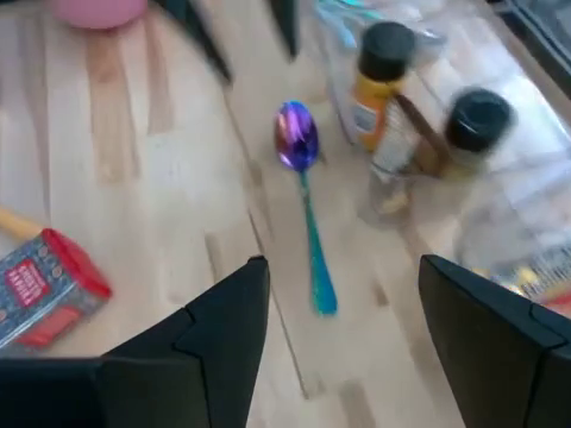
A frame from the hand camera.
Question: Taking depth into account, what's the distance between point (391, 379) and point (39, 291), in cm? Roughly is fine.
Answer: Approximately 26 centimetres.

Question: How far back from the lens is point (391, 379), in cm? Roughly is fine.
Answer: It's 28 centimetres away.

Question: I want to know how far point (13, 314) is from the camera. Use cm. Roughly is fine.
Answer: Roughly 29 centimetres from the viewpoint.

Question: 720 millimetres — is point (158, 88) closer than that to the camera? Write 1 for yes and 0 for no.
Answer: 1

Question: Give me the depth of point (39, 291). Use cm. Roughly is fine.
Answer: Close to 29 centimetres.

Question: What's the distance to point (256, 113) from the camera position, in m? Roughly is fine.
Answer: 0.41 metres, roughly.

